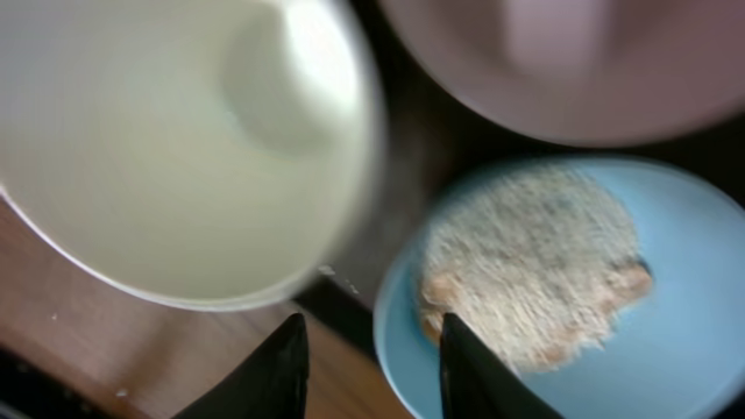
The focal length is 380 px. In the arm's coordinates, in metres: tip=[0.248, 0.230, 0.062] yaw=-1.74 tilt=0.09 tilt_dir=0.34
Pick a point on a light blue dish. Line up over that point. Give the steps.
Light blue dish: at (666, 374)
Spot straight below the gripper: (376, 229)
Offset right in the image ≈ 0.117 m
Offset up in the image ≈ -0.047 m
Image right, in the arm's axes = (cos(yaw), sin(yaw)) = (cos(-1.74), sin(-1.74)) = (-0.168, -0.986)
Image up, in the arm's axes = (-sin(yaw), cos(yaw)) = (0.986, -0.168)
Move = offset right * image right + offset up * image up = 0.117 * (-0.168, -0.986) + (-0.047) * (0.986, -0.168) = (-0.066, -0.107) m
Target = tip + move = (0.248, 0.230) + (-0.066, -0.107) = (0.182, 0.123) m
Length of the move = sqrt((-0.066)^2 + (-0.107)^2) = 0.126 m
Already lined up (within 0.02 m)? 0.126 >= 0.02, so no
